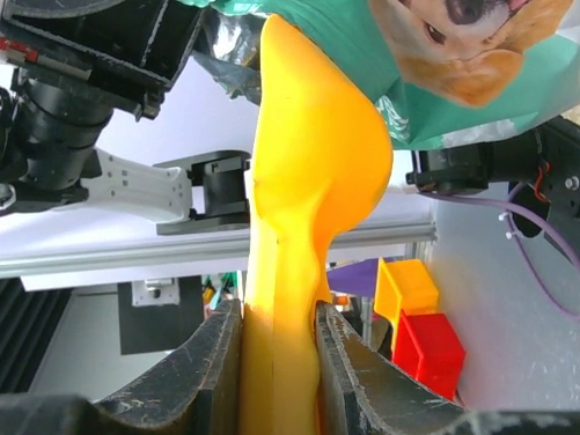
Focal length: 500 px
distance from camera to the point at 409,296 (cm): 89.5
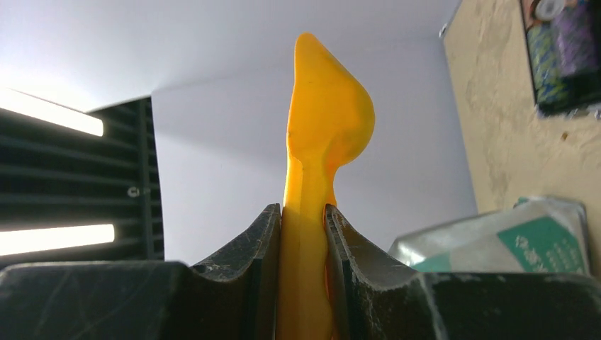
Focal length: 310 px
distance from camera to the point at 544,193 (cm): 47.6
